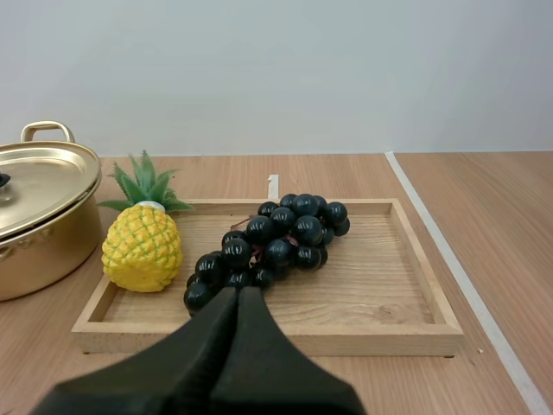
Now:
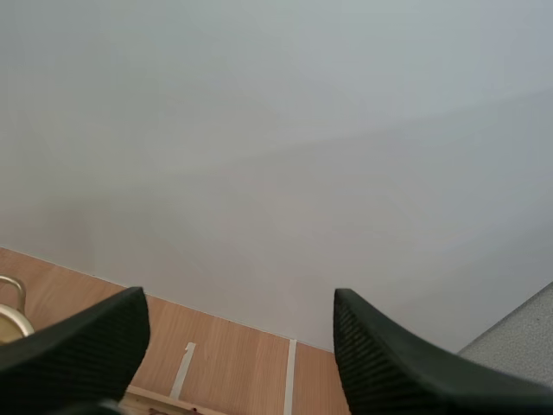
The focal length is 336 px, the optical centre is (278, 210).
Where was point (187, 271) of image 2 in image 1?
[239, 94]
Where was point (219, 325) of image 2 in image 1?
[298, 159]
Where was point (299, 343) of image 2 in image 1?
[397, 153]
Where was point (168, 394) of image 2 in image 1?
hidden
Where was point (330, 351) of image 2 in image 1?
[437, 151]
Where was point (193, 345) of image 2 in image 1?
[275, 176]
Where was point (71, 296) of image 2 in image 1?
[130, 172]
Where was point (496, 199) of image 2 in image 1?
out of view
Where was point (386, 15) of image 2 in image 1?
out of view
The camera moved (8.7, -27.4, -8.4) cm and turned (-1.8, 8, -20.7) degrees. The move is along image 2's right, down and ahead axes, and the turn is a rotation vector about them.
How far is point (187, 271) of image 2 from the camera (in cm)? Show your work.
Match in image 1: (239, 94)
Lens distortion: small
With the camera's turn undone = (239, 94) rotated by (1.8, -8, 20.7) degrees = (238, 65)
Disparity in y = 65 - 271 = -206 px
Pixels from centre = 65 - 210 = -145 px
Depth = (focal length * move down - pixels from centre * move ahead) / disparity = (336 * (-27.4) - (-145) * (-8.4)) / (-206) = (-9206.4 - 1218) / (-206) = -10424.4 / (-206) = 50.6 cm
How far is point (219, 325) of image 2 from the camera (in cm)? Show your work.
Match in image 1: (298, 159)
Lens distortion: small
With the camera's turn undone = (298, 159) rotated by (1.8, -8, 20.7) degrees = (271, 151)
Disparity in y = 151 - 325 = -174 px
Pixels from centre = 151 - 210 = -59 px
Depth = (focal length * move down - pixels from centre * move ahead) / disparity = (336 * (-27.4) - (-59) * (-8.4)) / (-174) = (-9206.4 - 495.6) / (-174) = -9702 / (-174) = 55.8 cm
